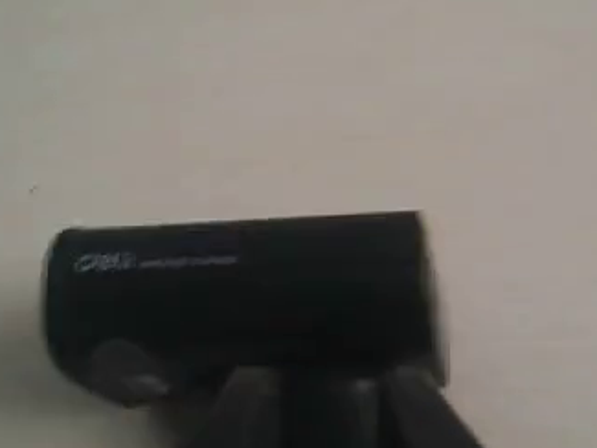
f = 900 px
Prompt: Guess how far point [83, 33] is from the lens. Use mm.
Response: 374 mm

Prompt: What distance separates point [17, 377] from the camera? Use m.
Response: 0.296 m

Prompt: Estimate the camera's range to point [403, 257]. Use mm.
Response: 215 mm

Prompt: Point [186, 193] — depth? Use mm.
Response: 315 mm

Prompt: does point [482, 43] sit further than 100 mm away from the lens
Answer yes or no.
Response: yes

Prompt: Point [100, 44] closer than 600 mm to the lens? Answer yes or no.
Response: yes

